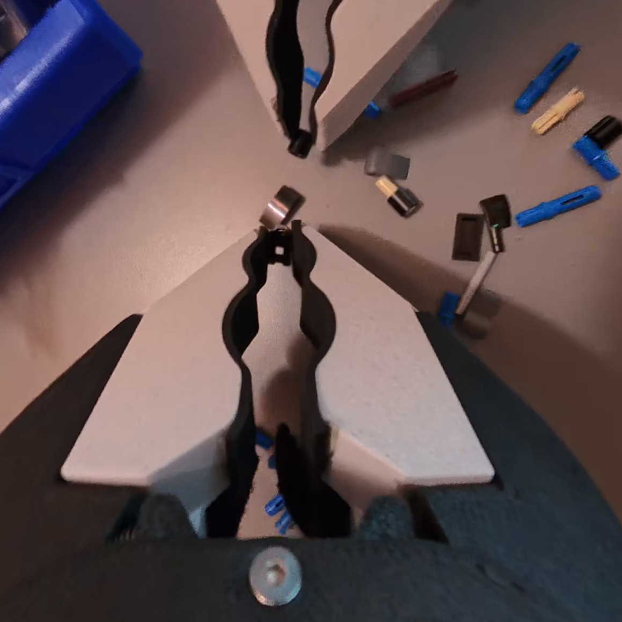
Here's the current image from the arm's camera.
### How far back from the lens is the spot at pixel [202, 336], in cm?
It's about 8.8 cm away.

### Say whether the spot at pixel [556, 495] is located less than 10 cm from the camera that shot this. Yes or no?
Yes.

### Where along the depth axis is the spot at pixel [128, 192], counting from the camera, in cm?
That's 17.5 cm.

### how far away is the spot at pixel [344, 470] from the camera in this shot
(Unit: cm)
7.2 cm or so.

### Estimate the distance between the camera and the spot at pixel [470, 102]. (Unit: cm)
Maybe 14.9 cm.

